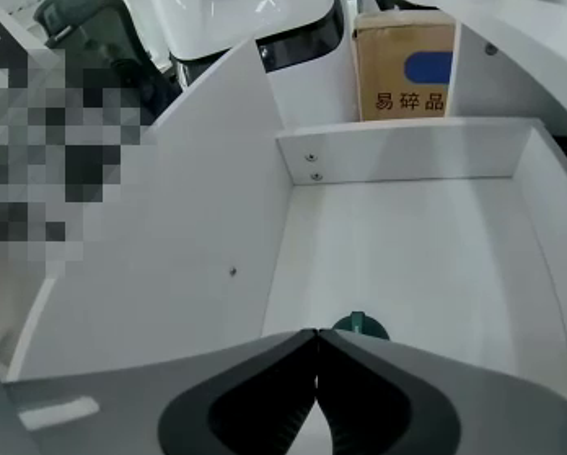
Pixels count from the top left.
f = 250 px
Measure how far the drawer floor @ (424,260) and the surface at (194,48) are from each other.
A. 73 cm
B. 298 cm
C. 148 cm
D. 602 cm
A. 73 cm
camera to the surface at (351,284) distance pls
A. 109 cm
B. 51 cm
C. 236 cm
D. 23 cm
D. 23 cm
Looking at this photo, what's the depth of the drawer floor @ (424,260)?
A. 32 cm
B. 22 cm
B. 22 cm
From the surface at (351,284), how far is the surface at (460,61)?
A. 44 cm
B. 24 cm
B. 24 cm
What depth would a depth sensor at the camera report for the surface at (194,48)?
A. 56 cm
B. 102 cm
A. 56 cm
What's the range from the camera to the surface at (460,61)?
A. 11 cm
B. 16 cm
B. 16 cm
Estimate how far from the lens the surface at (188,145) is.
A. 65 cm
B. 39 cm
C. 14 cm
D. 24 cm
C. 14 cm
